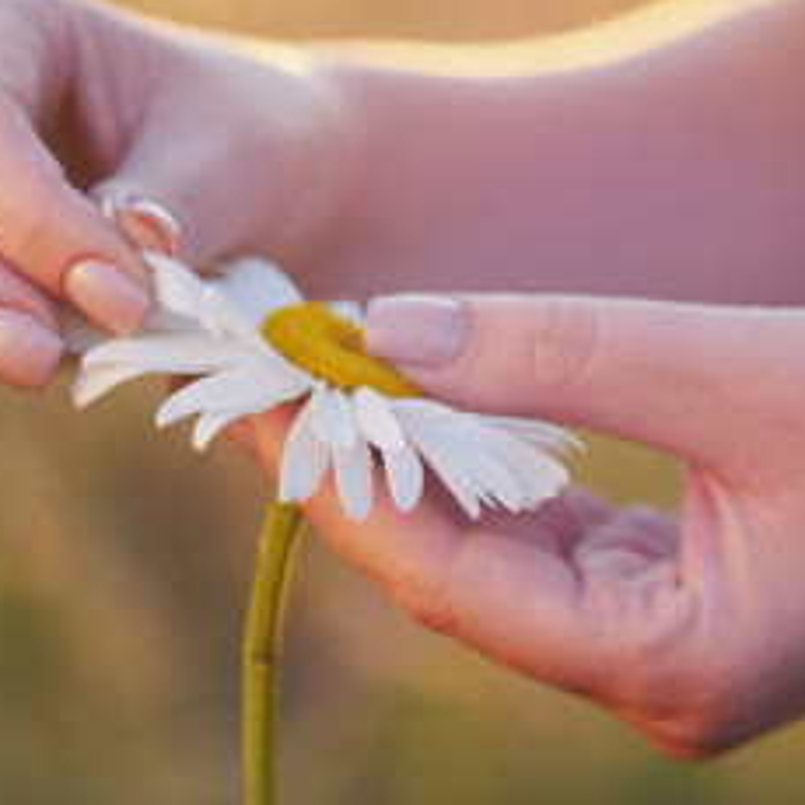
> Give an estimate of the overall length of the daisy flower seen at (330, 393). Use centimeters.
6.3
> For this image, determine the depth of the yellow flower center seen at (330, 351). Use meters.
0.373
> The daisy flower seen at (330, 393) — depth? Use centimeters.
36.8
